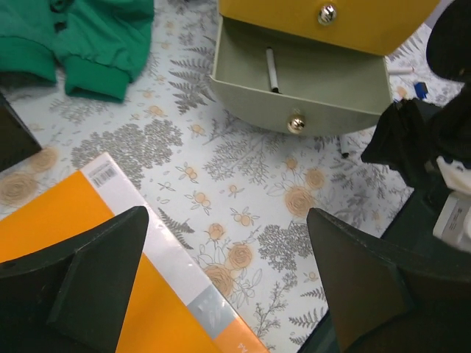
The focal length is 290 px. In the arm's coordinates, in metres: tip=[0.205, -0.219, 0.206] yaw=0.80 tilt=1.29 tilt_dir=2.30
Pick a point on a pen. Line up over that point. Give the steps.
Pen: pixel (271, 70)
Where the gripper would land: (191, 258)
Gap right in the picture ≈ 0.093 m
Gap up in the picture ≈ 0.250 m
Picture right, in the arm's axes = (cos(yaw), sin(yaw)) = (cos(0.80), sin(0.80)) = (0.697, 0.717)
Picture up, in the arm's axes = (-sin(yaw), cos(yaw)) = (-0.717, 0.697)
Move = gap right * picture right + gap up * picture up = 0.093 * (0.697, 0.717) + 0.250 * (-0.717, 0.697) = (-0.114, 0.241) m
New position = tip + move = (0.205, -0.219) + (-0.114, 0.241) = (0.091, 0.022) m
Length of the move = sqrt((-0.114)^2 + 0.241^2) = 0.267 m
Lined up before moving (within 0.02 m)? 0.267 >= 0.02, so no
